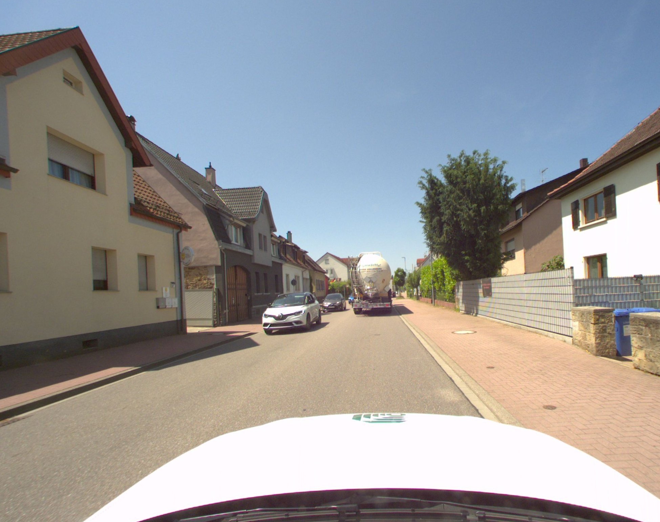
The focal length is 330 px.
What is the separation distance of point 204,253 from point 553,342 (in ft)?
56.7

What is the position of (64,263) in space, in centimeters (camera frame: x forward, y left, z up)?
(1001, 705, -12)

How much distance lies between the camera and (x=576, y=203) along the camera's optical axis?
14481 millimetres

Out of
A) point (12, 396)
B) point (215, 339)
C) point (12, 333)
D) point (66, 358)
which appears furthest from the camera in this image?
point (215, 339)

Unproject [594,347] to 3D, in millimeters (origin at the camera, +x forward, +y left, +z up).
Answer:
(6115, -5612, -1788)

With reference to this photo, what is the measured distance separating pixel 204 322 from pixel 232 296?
2.61m

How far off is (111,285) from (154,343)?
2278mm

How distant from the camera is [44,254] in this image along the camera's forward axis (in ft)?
31.3

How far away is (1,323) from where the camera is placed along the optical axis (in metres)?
8.35

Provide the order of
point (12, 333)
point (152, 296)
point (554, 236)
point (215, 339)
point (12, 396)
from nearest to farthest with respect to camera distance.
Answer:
point (12, 396)
point (12, 333)
point (215, 339)
point (152, 296)
point (554, 236)

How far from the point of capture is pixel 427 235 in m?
16.1

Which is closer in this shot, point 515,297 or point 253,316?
point 515,297

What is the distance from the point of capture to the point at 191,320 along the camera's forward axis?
1873cm

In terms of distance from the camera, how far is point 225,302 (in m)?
19.1

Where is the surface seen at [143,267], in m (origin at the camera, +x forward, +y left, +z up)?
(13.57, 6.88, -0.31)

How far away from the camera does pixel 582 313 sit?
6.53 m

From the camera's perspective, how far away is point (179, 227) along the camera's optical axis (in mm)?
15069

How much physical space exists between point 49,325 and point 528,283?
13.2 m

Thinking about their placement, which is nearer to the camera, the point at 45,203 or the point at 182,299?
the point at 45,203

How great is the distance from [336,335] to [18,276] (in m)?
8.13

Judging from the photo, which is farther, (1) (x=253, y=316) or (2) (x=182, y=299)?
(1) (x=253, y=316)

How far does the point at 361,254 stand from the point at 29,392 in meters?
15.7

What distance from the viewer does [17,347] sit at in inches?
338
